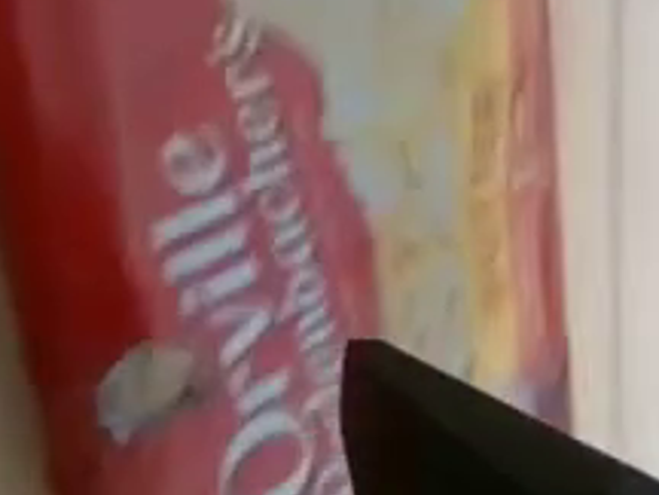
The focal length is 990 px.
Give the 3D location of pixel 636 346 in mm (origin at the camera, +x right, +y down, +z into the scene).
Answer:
(60, 20, 225)

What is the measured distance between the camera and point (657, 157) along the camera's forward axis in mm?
222

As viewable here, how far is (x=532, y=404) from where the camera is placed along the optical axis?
19.5cm

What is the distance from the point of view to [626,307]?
221mm

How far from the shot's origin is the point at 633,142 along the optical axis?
0.704 feet

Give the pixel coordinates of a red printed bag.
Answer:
[327, 111]

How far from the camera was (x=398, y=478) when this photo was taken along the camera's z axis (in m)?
0.10

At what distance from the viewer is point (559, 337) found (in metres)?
0.20

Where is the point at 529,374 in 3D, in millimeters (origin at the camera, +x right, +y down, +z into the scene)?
(34, 23, 193)

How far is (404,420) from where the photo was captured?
3.72 inches

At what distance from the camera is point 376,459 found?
101 mm
